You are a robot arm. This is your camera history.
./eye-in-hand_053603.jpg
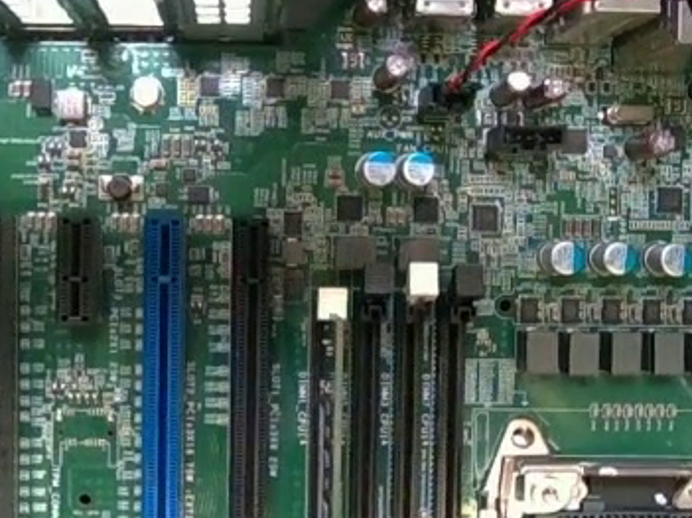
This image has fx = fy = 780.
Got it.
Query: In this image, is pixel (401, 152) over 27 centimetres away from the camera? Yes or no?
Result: No
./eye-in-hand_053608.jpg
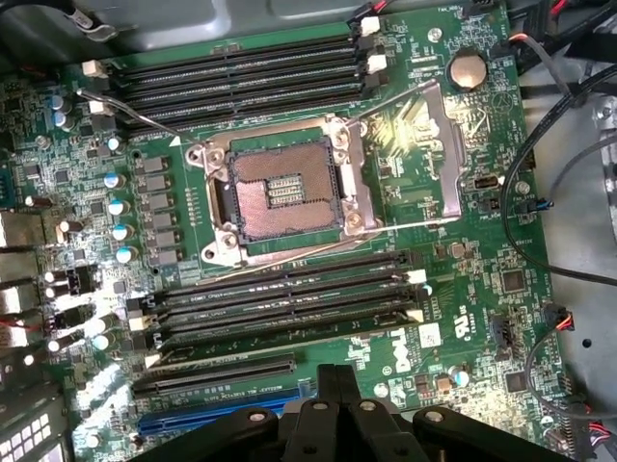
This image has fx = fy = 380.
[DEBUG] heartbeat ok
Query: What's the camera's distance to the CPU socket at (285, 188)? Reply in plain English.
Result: I'd say 21.4 centimetres.
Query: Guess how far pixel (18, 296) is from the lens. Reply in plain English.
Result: 19.8 centimetres, roughly.
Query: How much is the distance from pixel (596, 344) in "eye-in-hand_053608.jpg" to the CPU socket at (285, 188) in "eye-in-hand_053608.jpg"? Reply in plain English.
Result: approx 21.2 centimetres
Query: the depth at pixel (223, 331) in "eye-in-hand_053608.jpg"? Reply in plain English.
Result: Estimated at 21.2 centimetres.
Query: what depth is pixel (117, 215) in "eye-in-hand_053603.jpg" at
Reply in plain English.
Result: 18.4 centimetres, roughly.
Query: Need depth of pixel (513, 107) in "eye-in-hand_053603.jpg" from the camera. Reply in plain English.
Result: The depth is 19.6 centimetres.
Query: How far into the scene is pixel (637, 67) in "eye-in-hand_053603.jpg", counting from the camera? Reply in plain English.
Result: It's 19.8 centimetres away.
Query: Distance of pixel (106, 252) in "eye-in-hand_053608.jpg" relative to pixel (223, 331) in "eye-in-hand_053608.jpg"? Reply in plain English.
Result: They're about 8.0 centimetres apart.
